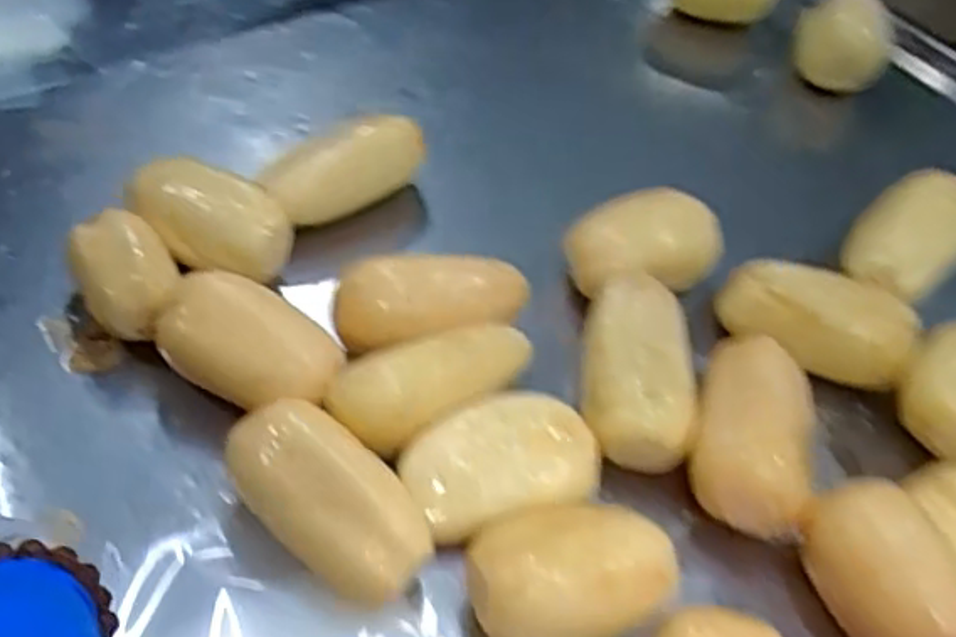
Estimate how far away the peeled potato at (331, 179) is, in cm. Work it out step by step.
Edge pixels: (276, 201), (422, 133)
Physical size: about 13.7 cm
Apparent size = sqrt((422 - 276)^2 + (201 - 133)^2) = 161 px
Focal length: about 930 px
Depth = focal length * physical size / apparent size = 930 * 13.7 / 161 = 79.1 cm
